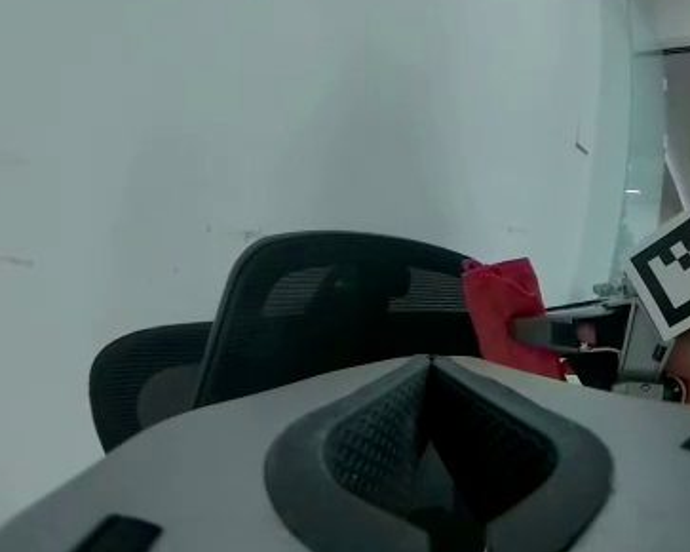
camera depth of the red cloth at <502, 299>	233 millimeters
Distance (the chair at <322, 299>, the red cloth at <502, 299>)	162 millimeters
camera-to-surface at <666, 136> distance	747 millimeters
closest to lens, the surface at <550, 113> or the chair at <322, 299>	The chair at <322, 299>
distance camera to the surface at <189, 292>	339 millimeters
